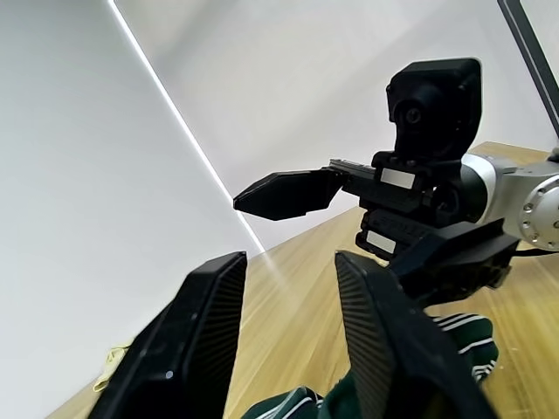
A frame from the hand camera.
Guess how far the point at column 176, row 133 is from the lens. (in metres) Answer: 0.967 metres
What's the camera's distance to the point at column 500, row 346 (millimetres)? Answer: 195 millimetres
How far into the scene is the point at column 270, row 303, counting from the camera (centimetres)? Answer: 50.6 centimetres
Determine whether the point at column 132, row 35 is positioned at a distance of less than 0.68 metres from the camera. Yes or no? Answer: no
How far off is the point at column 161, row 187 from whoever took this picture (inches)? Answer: 34.3 inches
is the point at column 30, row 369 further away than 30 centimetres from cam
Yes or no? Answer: yes
